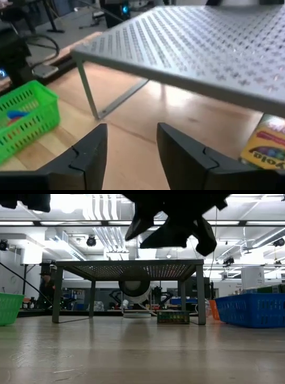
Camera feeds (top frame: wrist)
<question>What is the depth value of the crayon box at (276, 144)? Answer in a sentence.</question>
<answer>Relative to the camera, the crayon box at (276, 144) sits at a depth of 20.6 centimeters.</answer>
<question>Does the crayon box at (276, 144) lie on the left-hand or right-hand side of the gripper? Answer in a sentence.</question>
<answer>To grasp the crayon box at (276, 144), the jaws have to slide right.</answer>
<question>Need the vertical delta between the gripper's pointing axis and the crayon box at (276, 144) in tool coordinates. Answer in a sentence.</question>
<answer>Viewed through the wrist-mounted camera, the crayon box at (276, 144) is displaced vertically from the gripper's boresight by 6.1 centimeters down.</answer>
